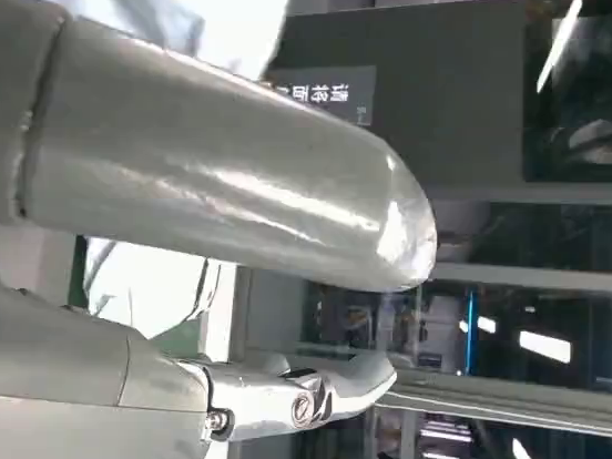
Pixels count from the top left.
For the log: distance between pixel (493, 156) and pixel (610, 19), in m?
0.112 m

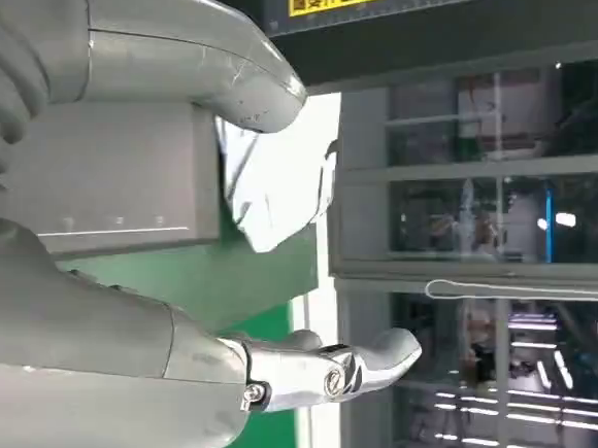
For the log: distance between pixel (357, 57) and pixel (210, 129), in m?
0.192 m

